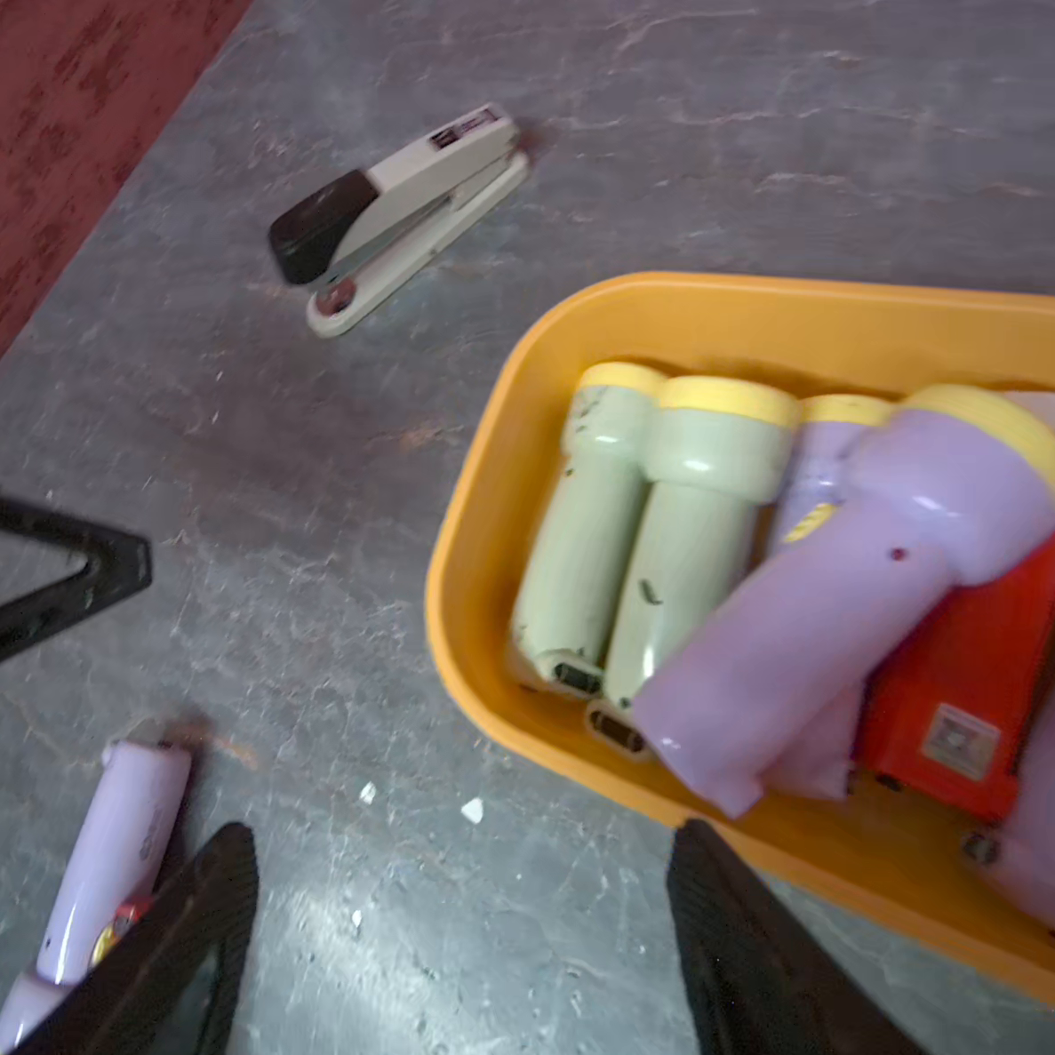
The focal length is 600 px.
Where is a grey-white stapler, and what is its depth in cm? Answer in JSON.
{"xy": [395, 211], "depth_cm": 32.6}
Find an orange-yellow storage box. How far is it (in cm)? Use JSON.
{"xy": [469, 554], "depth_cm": 22.0}
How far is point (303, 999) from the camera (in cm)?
24.1
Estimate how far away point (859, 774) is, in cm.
19.8
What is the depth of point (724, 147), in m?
0.305
